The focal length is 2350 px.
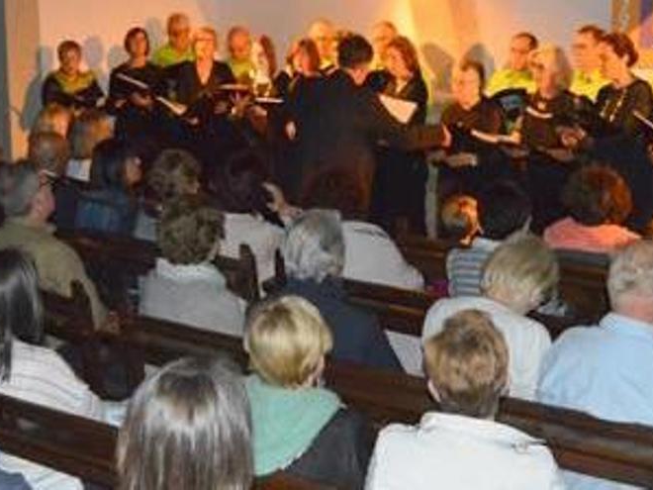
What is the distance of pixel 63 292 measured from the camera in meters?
8.70

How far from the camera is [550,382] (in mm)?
6438

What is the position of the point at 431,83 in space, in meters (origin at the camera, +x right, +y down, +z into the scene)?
(0.88, -1.35, 19.64)

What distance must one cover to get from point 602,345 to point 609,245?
3.42 m

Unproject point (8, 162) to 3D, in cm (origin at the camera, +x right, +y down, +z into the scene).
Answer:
(-134, -35, 988)

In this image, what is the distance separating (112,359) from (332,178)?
2.43 m

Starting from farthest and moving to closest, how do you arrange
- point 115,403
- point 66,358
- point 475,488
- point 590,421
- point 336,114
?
point 336,114 → point 66,358 → point 115,403 → point 590,421 → point 475,488

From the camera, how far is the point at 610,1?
17.8m

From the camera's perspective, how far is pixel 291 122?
603 inches

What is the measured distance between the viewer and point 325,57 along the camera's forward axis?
17889 millimetres

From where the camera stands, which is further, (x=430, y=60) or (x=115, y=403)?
(x=430, y=60)

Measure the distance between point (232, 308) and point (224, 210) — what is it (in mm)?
2052

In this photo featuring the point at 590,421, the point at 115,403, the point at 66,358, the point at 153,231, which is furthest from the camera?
the point at 153,231

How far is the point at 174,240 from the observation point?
8.05 m

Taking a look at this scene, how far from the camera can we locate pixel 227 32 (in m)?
20.2

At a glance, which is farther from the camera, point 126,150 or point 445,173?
point 445,173

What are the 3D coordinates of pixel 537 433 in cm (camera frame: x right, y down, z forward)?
(54, 48, 596)

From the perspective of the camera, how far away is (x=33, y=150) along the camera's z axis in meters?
11.4

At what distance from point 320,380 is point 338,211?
3.27 metres

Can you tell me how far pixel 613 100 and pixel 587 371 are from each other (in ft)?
29.0

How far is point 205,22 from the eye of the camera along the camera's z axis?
20131mm

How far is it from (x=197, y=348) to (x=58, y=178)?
14.5 ft
